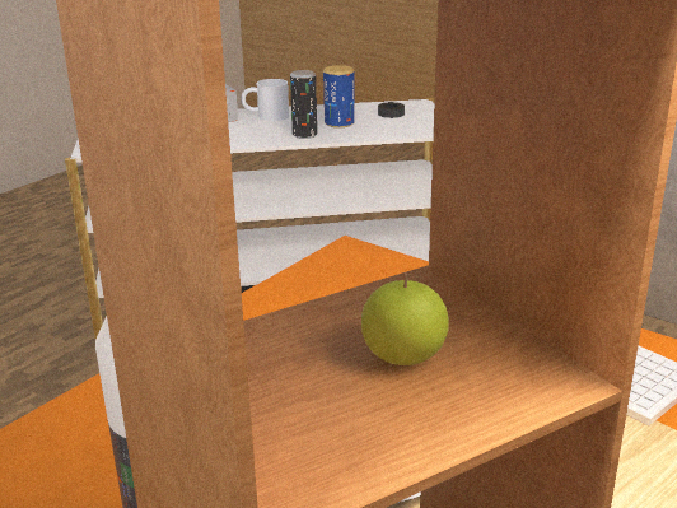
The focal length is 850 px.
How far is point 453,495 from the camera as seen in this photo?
779 mm

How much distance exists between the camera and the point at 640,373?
1.046 metres

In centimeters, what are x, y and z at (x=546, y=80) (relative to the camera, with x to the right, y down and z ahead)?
(13.5, -11.2, 54.8)

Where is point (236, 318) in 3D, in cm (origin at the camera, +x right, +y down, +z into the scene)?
(-4.5, 2.8, 37.2)

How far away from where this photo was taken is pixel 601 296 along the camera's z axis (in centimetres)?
55.0

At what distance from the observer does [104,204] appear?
511mm

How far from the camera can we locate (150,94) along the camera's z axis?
1.260 feet

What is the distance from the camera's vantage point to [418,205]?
1.853m

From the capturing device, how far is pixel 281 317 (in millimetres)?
647

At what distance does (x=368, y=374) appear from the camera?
1.892 ft

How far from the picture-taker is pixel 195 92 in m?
0.335

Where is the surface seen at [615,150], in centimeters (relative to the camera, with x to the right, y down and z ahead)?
(16.8, -6.2, 51.1)
